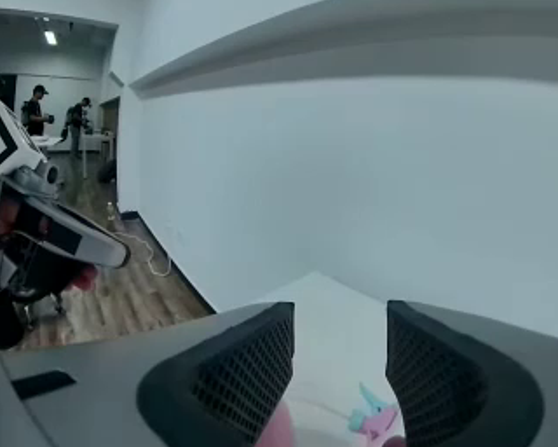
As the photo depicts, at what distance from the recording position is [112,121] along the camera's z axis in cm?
441.9

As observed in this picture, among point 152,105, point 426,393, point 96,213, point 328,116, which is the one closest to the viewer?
point 426,393

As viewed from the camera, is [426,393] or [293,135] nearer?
[426,393]

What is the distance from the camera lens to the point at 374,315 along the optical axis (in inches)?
23.51

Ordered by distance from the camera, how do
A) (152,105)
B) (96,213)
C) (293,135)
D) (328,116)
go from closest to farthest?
(328,116), (293,135), (152,105), (96,213)

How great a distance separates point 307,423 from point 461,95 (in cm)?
67.9

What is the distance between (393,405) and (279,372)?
400mm

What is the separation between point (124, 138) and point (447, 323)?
3.50m

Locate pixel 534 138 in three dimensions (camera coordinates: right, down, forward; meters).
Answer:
(0.483, -0.147, 0.341)

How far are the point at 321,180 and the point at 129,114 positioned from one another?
2924 mm

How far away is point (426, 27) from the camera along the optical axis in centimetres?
45.6

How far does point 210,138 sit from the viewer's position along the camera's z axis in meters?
1.38

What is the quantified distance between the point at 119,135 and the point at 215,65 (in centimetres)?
219.3

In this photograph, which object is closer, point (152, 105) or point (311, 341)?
point (311, 341)

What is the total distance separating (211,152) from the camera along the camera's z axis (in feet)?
4.53

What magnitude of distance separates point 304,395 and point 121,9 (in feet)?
12.01

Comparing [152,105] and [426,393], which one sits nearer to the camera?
[426,393]

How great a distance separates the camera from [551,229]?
0.34 m

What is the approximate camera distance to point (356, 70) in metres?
0.63

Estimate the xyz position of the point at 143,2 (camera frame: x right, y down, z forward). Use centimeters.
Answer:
(-156.6, -220.2, 216.5)

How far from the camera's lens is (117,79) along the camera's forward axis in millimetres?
2589

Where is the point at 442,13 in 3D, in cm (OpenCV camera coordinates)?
(36.4, -48.9, 41.8)

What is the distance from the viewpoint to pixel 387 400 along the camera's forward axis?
15.06 inches
